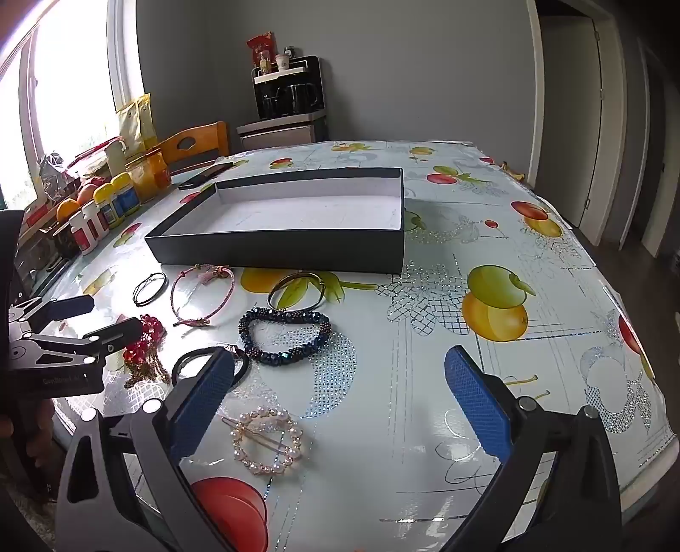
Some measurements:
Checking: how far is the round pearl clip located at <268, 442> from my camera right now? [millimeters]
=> 118 mm.
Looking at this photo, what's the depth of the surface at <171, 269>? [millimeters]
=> Around 265 mm.
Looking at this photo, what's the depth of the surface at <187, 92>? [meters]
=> It's roughly 0.983 m from the lens.
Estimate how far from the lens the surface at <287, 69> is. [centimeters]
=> It's 104.1 cm away.
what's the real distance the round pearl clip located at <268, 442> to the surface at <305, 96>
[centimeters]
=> Close to 146.7 cm.
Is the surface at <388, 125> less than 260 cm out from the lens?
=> yes
